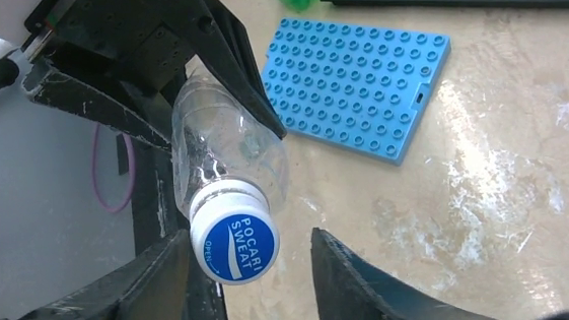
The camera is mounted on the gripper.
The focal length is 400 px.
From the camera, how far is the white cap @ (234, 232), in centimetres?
13.2 cm
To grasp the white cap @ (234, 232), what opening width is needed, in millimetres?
27 mm
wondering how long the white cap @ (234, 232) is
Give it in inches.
1.6 in
